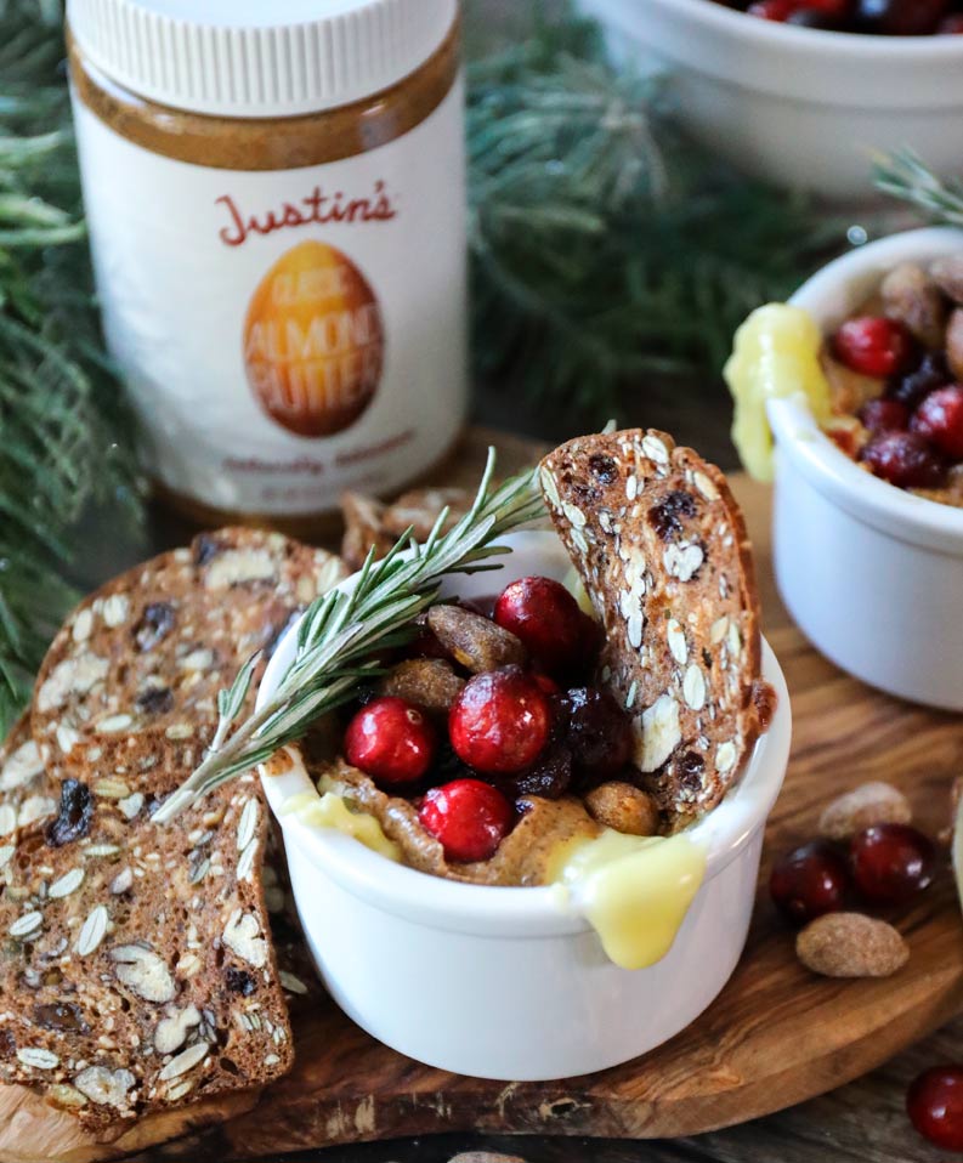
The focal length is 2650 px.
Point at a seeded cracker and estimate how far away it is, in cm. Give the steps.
Pixel: (668, 603)
Opposite edges: (621, 432), (715, 800)
Span in the image = sqrt((715 - 621)^2 + (800 - 432)^2) = 380 px
Physical span ≈ 6.5 cm
Distance = focal length * physical span / span in the image = 2650 * 6.5 / 380 = 45.3 cm
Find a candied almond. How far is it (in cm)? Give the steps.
Pixel: (851, 946)
Opposite edges: (796, 942), (908, 951)
Span in the image = sqrt((908 - 796)^2 + (951 - 942)^2) = 112 px
Physical span ≈ 2.1 cm
Distance = focal length * physical span / span in the image = 2650 * 2.1 / 112 = 49.7 cm
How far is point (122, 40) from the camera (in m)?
0.524
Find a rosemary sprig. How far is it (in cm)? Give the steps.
Pixel: (357, 634)
Opposite edges: (157, 816), (532, 474)
Span in the image = sqrt((532 - 157)^2 + (816 - 474)^2) = 508 px
Physical span ≈ 8.9 cm
Distance = focal length * physical span / span in the image = 2650 * 8.9 / 508 = 46.4 cm
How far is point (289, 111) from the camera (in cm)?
52.4
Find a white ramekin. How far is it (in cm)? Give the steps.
Pixel: (507, 935)
Opposite edges: (312, 945), (754, 891)
Span in the image = sqrt((754 - 312)^2 + (945 - 891)^2) = 445 px
Physical span ≈ 7.7 cm
Distance = focal length * physical span / span in the image = 2650 * 7.7 / 445 = 45.9 cm
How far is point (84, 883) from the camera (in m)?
0.487
